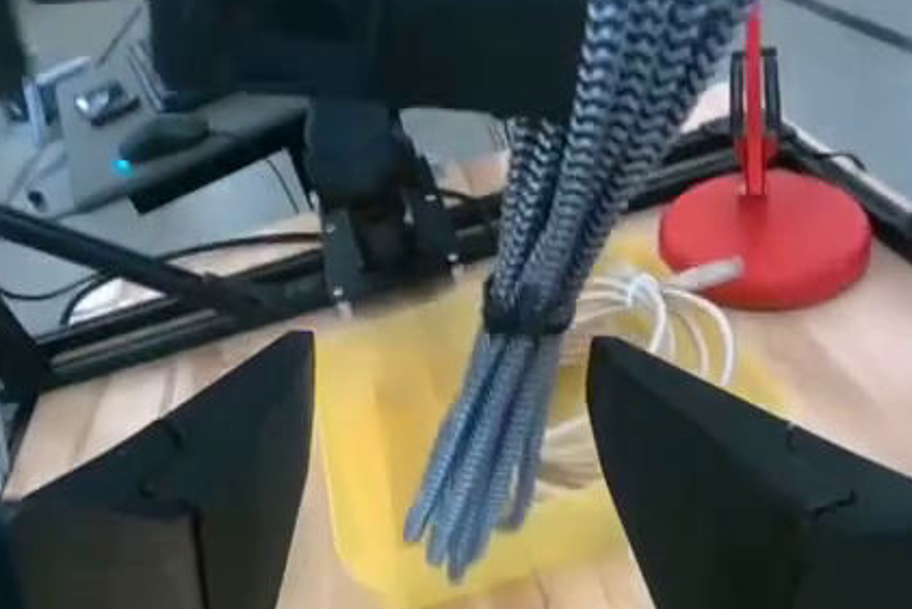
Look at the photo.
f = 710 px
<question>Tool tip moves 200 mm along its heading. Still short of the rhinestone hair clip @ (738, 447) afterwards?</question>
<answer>Rhinestone hair clip not found.</answer>
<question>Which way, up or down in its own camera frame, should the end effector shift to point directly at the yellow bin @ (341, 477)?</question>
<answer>Down.</answer>
